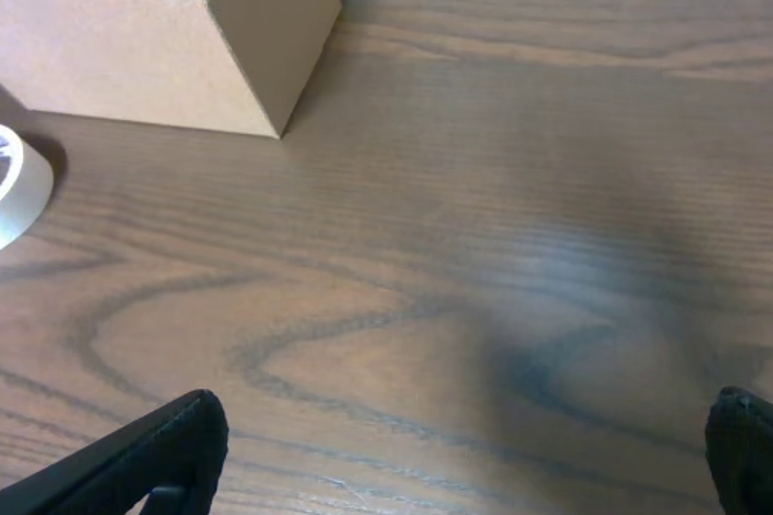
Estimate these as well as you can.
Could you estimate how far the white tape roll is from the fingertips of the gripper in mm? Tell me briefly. The gap is 328 mm.
